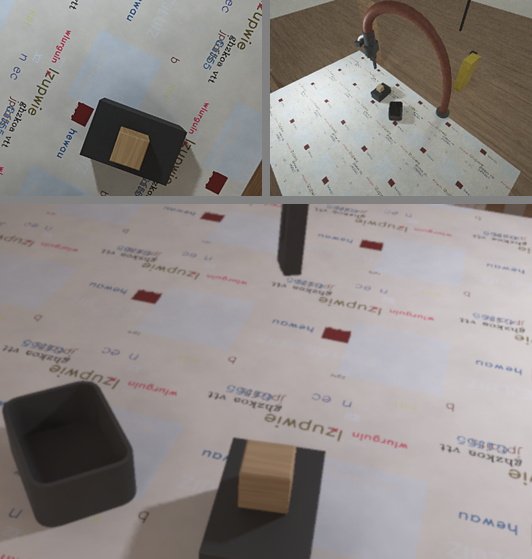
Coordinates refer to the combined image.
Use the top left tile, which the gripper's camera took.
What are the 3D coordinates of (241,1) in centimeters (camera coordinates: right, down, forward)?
(17.1, -15.0, 39.4)

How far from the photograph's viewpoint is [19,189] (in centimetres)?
41.7

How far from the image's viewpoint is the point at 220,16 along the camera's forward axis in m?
0.396

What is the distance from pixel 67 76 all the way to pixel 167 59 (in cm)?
16.0

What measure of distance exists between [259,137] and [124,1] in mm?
302

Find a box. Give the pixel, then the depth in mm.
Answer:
[156,130], 347 mm

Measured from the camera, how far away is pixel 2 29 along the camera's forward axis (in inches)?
15.89

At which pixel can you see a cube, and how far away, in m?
(129, 148), 0.310 m

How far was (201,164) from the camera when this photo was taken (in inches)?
16.12

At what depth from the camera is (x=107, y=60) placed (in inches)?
15.88

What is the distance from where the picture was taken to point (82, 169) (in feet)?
1.356

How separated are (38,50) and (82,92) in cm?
9.4

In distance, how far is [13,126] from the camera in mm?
412

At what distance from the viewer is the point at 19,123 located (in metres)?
0.411

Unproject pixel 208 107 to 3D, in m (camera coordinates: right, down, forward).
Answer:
(0.124, 0.015, 0.404)
